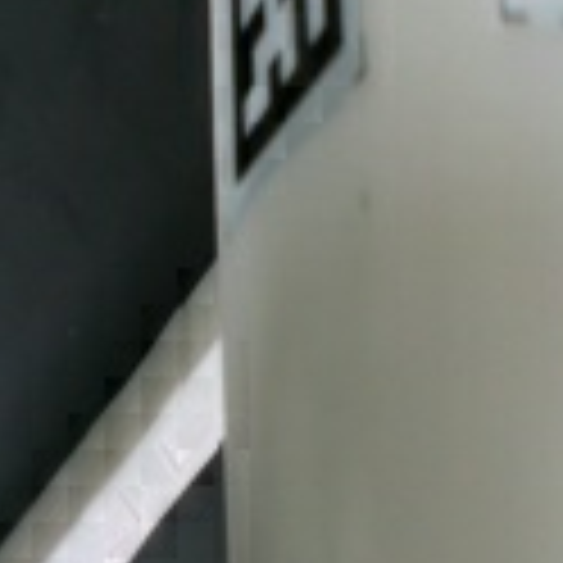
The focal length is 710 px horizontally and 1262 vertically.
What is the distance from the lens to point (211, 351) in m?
0.255

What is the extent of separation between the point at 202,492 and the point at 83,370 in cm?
6.2

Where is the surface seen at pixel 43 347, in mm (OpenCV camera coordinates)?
(-95, 15, 278)

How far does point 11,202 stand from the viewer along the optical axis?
0.258 metres

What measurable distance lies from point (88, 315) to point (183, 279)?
39 mm

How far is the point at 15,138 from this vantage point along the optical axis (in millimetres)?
252

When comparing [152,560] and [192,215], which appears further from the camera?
[152,560]

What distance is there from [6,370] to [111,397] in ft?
0.137

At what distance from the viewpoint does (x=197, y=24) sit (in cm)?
25.1

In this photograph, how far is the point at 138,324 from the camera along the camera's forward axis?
0.282 m

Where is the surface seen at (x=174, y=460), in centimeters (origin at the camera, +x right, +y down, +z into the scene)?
(-4.0, 3.8, 26.6)

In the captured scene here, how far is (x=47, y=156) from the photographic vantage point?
256 mm

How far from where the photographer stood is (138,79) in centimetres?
25.3

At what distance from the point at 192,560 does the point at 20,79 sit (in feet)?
0.475

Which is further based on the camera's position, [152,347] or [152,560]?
[152,560]

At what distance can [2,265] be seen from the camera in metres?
0.265

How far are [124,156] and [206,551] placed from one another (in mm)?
116

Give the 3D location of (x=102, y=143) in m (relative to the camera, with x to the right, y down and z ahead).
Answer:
(-0.065, -0.029, 0.258)

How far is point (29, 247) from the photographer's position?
0.265 metres

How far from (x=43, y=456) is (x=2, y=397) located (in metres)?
0.023
